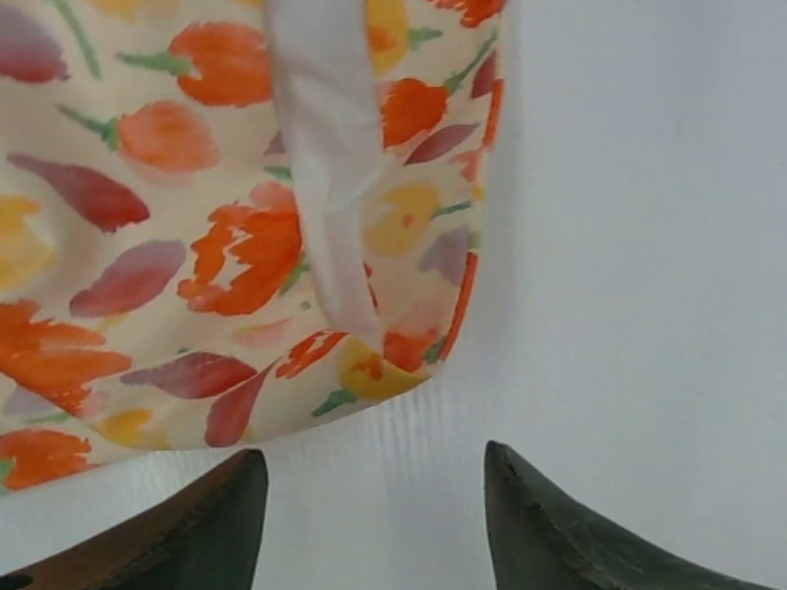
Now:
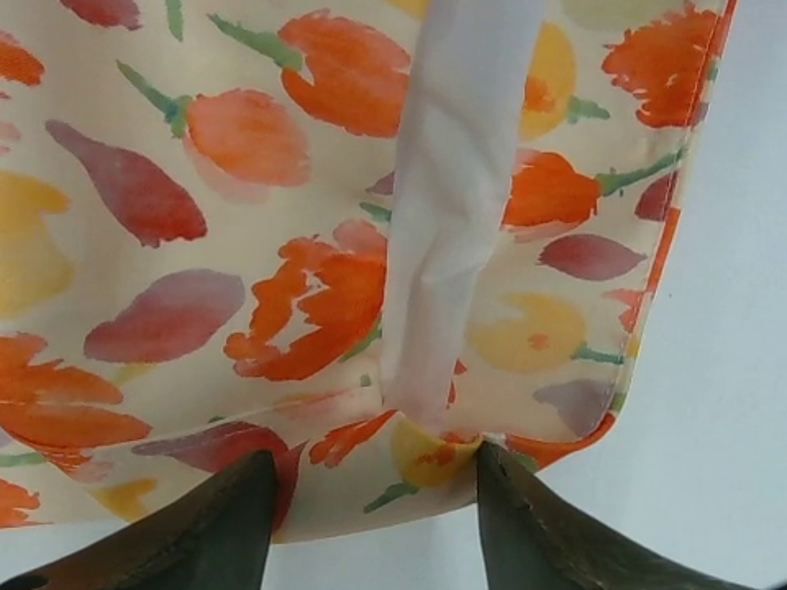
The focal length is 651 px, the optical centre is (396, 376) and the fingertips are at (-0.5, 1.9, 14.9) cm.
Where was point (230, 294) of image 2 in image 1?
[175, 254]
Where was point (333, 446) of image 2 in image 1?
[296, 365]
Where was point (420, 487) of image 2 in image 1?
[357, 394]
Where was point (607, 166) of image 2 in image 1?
[449, 71]
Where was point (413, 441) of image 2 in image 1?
[356, 352]
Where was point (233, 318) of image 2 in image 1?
[180, 270]
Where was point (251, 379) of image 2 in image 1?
[205, 314]
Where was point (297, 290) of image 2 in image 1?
[227, 241]
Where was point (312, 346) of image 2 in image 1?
[249, 282]
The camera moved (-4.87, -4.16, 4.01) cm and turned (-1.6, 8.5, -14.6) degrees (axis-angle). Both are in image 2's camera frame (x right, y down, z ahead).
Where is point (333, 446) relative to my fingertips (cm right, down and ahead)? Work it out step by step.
Same point in image 1: (296, 365)
Lens distortion: small
Without the rotation = (296, 365) rotated by (1.6, -8.5, 14.6) degrees = (204, 308)
Shift in y = 308 - 446 = -138 px
Pixels from centre = 308 - 376 = -68 px
Depth = (focal length * move down - pixels from centre * move ahead) / shift = (651 * (-4.16) - (-68) * 4.01) / (-138) = (-2708.16 - (-272.68)) / (-138) = -2435.48 / (-138) = 17.6 cm
Right of the camera = (x - centre x) * depth / focal length = (333 - 396) * 17.6 / 651 = -1.7 cm
Down from the camera = (y - centre y) * depth / focal length = (446 - 376) * 17.6 / 651 = 1.9 cm
Offset = (right, down, depth) - fingertips = (-1.7, 1.9, 17.6) - (-0.5, 1.9, 14.9) = (-1.2, 0.0, 2.7) cm
Would closing now pinch that exact spot? no
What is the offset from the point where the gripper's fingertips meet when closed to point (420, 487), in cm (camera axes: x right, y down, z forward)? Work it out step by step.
Same point in image 1: (357, 394)
Lens distortion: small
Without the rotation = (357, 394) rotated by (1.6, -8.5, 14.6) degrees = (258, 353)
Shift in x = 258 - 420 = -162 px
Pixels from centre = 258 - 396 = -138 px
Depth = (focal length * move right - pixels from centre * move ahead) / shift = (651 * (-4.87) - (-138) * 4.01) / (-162) = (-3170.37 - (-553.38)) / (-162) = -2616.99 / (-162) = 16.2 cm
Right of the camera = (x - centre x) * depth / focal length = (420 - 396) * 16.2 / 651 = 0.6 cm
Down from the camera = (y - centre y) * depth / focal length = (487 - 376) * 16.2 / 651 = 2.8 cm
Offset = (right, down, depth) - fingertips = (0.6, 2.8, 16.2) - (-0.5, 1.9, 14.9) = (1.1, 0.9, 1.3) cm
Would closing now pinch that exact spot? maybe
